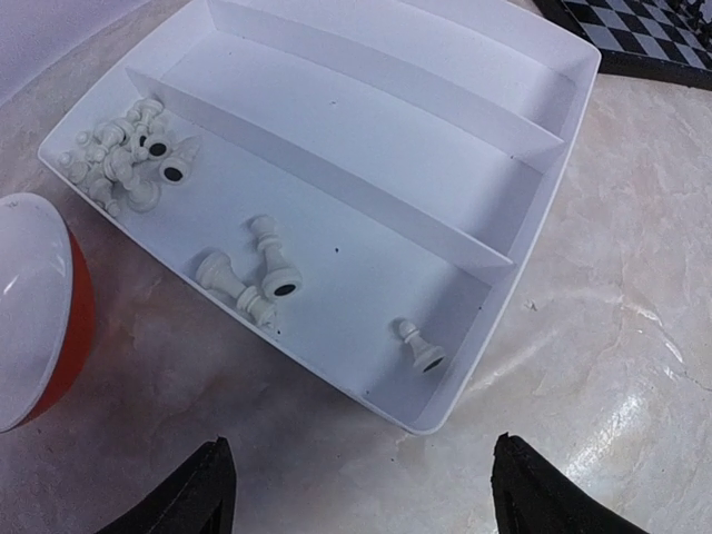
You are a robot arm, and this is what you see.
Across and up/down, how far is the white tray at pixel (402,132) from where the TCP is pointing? right 0.025 metres, up 0.061 metres
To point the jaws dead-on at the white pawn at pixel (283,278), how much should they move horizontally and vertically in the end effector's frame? left 0.034 metres, up 0.006 metres
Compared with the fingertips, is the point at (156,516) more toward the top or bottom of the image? bottom
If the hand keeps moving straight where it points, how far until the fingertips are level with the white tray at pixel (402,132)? 0.165 metres
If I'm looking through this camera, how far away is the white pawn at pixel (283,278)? 0.174 metres
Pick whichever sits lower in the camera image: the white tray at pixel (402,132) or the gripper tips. the gripper tips
